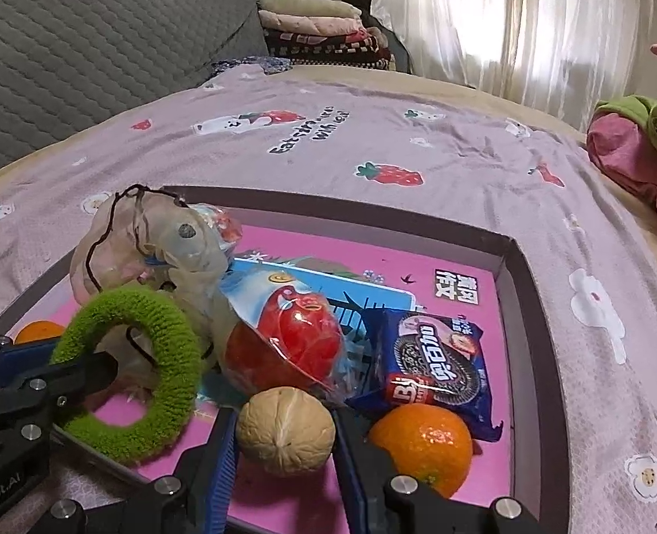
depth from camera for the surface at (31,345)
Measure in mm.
113
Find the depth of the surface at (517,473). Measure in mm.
118
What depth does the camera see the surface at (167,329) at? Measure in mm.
123
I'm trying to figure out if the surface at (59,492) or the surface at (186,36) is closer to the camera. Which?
surface at (59,492)
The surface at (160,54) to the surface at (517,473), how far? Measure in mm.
1262
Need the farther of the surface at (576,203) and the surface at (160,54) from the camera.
surface at (160,54)
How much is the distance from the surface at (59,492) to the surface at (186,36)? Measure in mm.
1347
